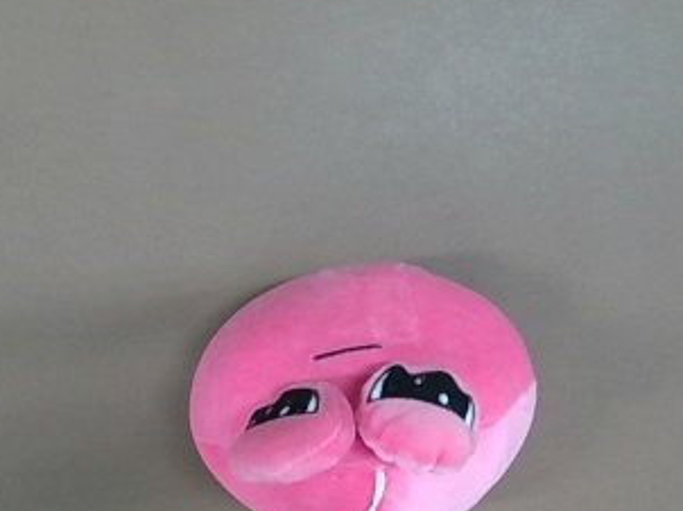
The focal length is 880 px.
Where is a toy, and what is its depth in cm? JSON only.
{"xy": [365, 396], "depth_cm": 39.4}
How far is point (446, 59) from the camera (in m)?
0.52
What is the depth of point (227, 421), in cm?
44.8
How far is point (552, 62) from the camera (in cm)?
51.5
